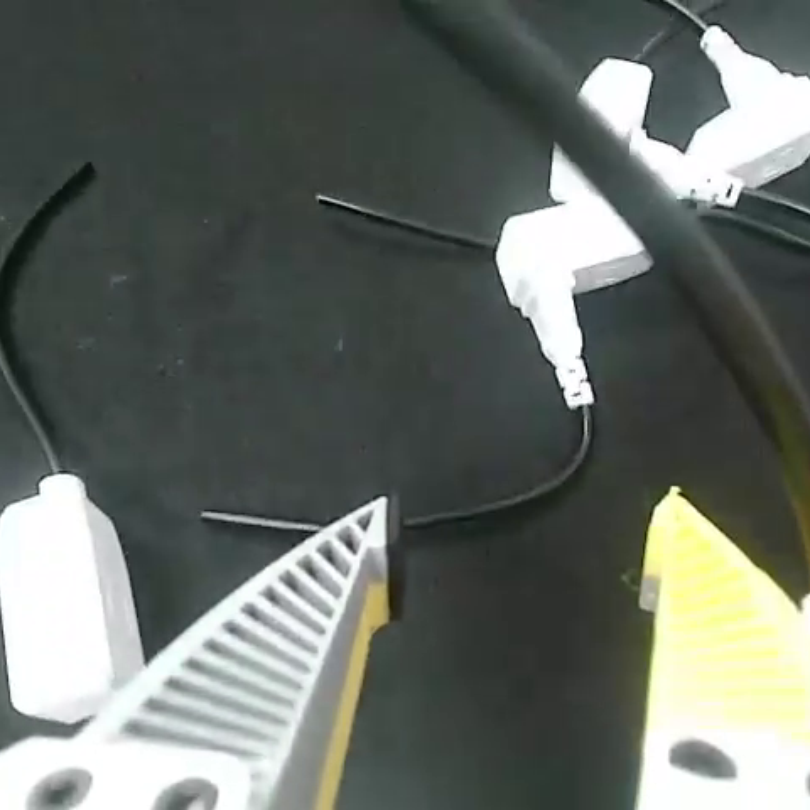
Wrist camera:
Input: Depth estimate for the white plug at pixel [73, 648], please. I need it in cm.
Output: 16.4 centimetres.
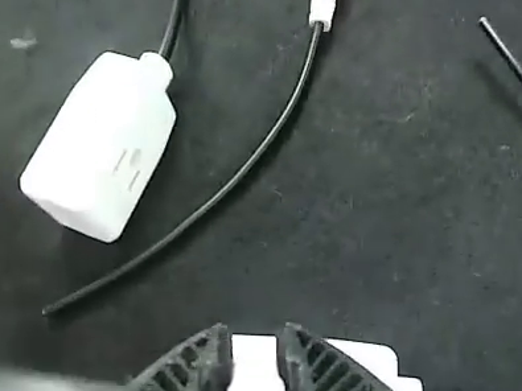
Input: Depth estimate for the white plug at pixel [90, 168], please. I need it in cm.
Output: 16.2 centimetres.
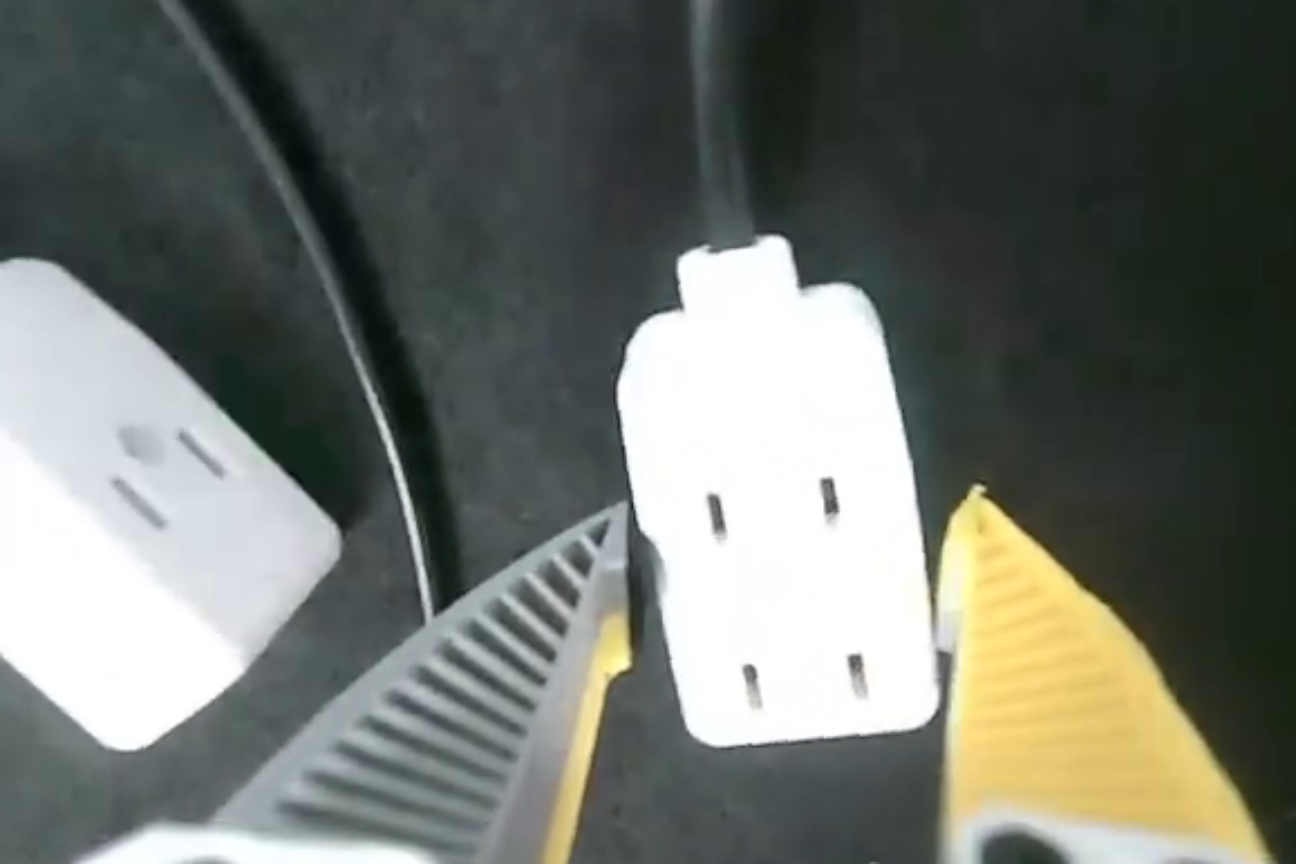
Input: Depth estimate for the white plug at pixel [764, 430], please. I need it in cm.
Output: 10.1 centimetres.
